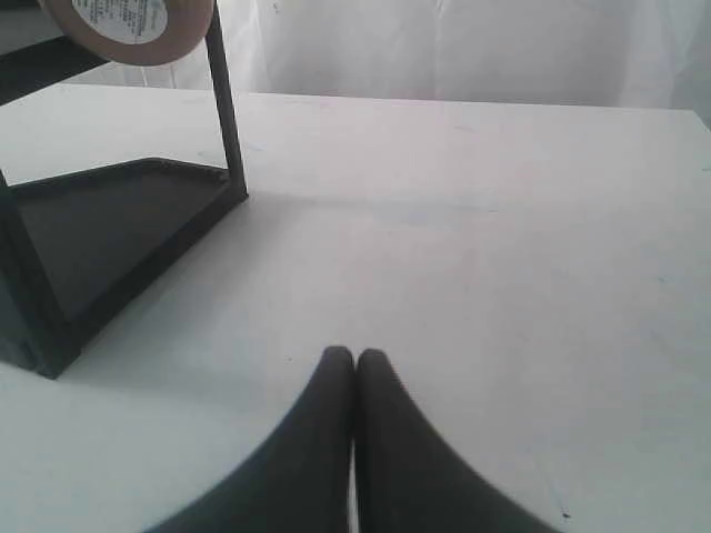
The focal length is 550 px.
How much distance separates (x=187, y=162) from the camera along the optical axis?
0.550 m

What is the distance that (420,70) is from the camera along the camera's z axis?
2.541 ft

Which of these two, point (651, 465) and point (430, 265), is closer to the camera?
point (651, 465)

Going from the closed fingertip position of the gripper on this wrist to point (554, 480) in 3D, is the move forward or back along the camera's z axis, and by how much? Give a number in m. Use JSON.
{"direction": "forward", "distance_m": 0.147}

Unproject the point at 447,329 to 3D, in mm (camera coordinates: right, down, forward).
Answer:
(61, 56, 359)

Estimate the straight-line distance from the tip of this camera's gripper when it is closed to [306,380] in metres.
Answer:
0.215

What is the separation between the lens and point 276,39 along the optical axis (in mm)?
792

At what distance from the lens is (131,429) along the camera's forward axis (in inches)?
11.96

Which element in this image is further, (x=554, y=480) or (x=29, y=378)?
(x=29, y=378)

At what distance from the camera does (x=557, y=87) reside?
749mm

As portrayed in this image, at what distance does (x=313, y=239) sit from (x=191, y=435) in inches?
7.92

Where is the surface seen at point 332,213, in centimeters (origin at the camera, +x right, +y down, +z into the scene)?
(-1.9, -2.8, 49.4)

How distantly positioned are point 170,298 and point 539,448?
266 millimetres

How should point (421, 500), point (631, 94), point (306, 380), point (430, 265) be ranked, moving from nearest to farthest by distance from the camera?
point (421, 500) → point (306, 380) → point (430, 265) → point (631, 94)

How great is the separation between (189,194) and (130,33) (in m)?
0.224

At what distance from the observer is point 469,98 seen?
78.1cm

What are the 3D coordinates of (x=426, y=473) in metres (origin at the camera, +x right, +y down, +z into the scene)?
(0.009, 0.030, 0.072)

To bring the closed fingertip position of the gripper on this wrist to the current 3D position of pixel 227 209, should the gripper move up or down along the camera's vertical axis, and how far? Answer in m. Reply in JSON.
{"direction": "up", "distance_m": 0.064}

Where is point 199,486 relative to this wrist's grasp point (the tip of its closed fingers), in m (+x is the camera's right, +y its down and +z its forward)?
(-0.075, 0.088, 0.151)

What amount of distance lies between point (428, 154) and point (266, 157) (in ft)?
0.584

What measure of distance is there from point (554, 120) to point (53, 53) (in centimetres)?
53.7

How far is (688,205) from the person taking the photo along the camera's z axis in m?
0.478

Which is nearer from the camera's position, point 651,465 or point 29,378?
point 651,465

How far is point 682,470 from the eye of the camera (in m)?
0.268

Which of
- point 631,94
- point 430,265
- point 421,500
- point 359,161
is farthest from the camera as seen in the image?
point 631,94

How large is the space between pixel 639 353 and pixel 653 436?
0.203 feet

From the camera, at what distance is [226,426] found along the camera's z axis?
0.301m
